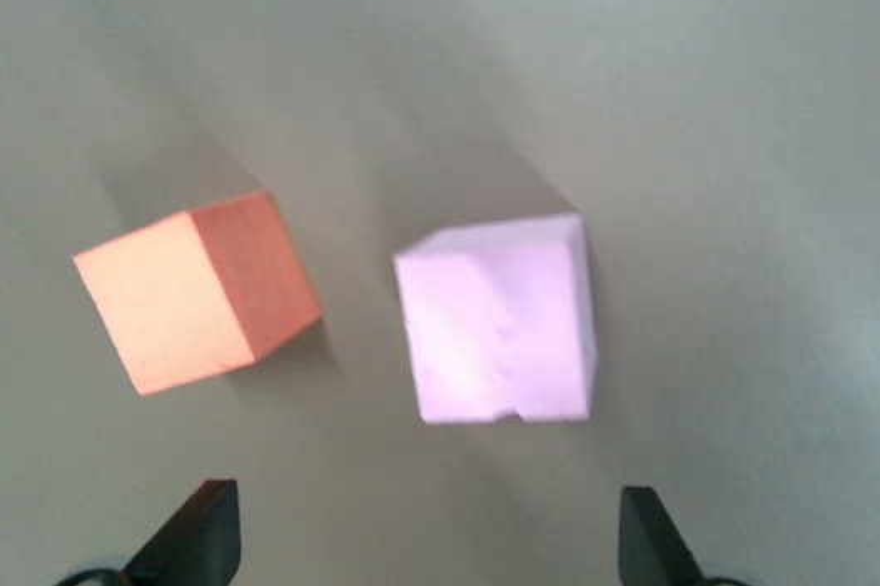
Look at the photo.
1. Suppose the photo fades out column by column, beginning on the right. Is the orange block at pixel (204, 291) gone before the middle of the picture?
No
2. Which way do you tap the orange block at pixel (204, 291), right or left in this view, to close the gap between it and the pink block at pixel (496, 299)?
Right
